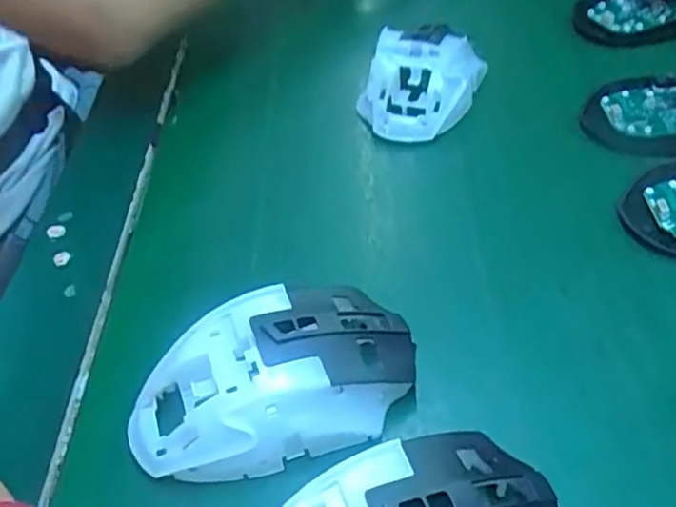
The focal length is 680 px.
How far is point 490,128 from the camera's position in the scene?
409 mm

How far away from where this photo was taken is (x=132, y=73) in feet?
1.696

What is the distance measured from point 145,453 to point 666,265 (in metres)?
0.247

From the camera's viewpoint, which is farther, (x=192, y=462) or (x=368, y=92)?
(x=368, y=92)

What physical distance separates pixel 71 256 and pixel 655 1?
1.357 feet

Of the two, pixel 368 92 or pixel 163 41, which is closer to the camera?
pixel 368 92

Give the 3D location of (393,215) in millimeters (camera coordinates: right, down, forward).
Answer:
(35, -23, 427)

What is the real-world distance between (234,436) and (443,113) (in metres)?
0.231

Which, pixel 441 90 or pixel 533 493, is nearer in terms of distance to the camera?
pixel 533 493

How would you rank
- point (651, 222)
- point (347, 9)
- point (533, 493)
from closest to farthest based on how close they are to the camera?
1. point (533, 493)
2. point (651, 222)
3. point (347, 9)

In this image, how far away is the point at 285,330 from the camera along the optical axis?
266mm

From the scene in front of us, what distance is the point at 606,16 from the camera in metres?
0.462

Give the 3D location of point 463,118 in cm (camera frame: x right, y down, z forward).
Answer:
(7.5, -8.1, 41.2)

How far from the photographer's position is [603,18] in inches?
18.11

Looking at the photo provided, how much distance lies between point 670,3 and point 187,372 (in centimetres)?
41.2

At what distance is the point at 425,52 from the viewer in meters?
0.406

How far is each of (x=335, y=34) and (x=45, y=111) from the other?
297 millimetres

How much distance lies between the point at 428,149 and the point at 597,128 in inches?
3.74

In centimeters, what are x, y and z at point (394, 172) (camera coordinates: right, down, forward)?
(3.5, -5.0, 42.4)

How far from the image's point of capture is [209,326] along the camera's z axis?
277 mm

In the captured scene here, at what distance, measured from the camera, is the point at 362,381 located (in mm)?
267

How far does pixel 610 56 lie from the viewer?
1.426ft

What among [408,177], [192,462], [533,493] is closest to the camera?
[533,493]
